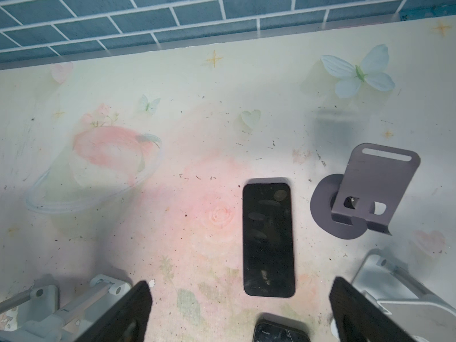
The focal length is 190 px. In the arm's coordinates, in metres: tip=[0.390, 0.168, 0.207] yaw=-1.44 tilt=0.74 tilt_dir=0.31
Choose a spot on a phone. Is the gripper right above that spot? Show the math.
Phone: pixel (268, 242)
Going straight down, the gripper lands at: (257, 253)
Error right in the picture ≈ 0.016 m
Error up in the picture ≈ 0.013 m
Picture right, in the arm's axes = (cos(yaw), sin(yaw)) = (cos(-1.44), sin(-1.44)) = (0.130, -0.991)
Picture up, in the arm's axes = (-sin(yaw), cos(yaw)) = (0.991, 0.130)
Move = error right × picture right + error up × picture up = 0.016 × (0.130, -0.991) + 0.013 × (0.991, 0.130) = (0.015, -0.014) m
New position = tip + move = (0.390, 0.168) + (0.015, -0.014) = (0.405, 0.154) m
Length of the move = √(0.015² + (-0.014)²) = 0.021 m
Lined up (within 0.02 m)? 0.021 ≥ 0.02, so no
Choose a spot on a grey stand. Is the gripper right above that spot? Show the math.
Grey stand: pixel (372, 184)
Going straight down, the gripper lands at: (257, 253)
Error right in the picture ≈ 0.125 m
Error up in the picture ≈ 0.070 m
Picture right, in the arm's axes = (cos(yaw), sin(yaw)) = (cos(-1.44), sin(-1.44)) = (0.130, -0.991)
Picture up, in the arm's axes = (-sin(yaw), cos(yaw)) = (0.991, 0.130)
Move = error right × picture right + error up × picture up = 0.125 × (0.130, -0.991) + 0.070 × (0.991, 0.130) = (0.086, -0.115) m
New position = tip + move = (0.390, 0.168) + (0.086, -0.115) = (0.476, 0.053) m
Length of the move = √(0.086² + (-0.115)²) = 0.144 m
Lined up (within 0.02 m)? 0.144 ≥ 0.02, so no
